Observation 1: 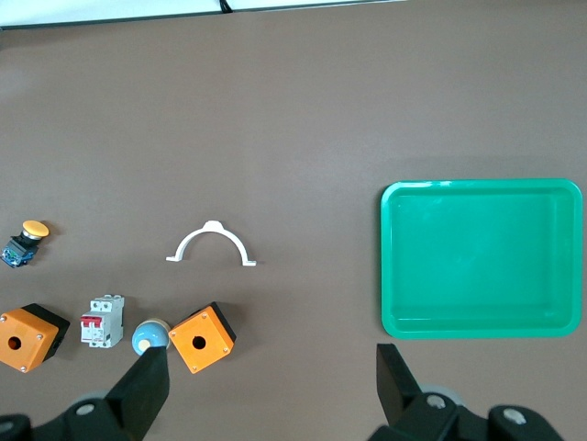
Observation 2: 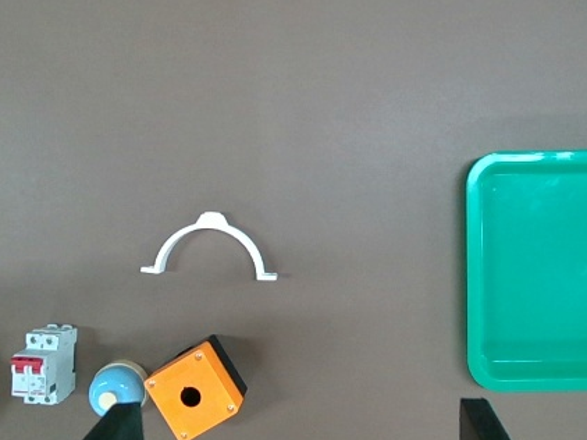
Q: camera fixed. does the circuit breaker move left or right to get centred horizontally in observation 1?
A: Right
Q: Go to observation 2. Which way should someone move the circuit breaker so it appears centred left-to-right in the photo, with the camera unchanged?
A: Right
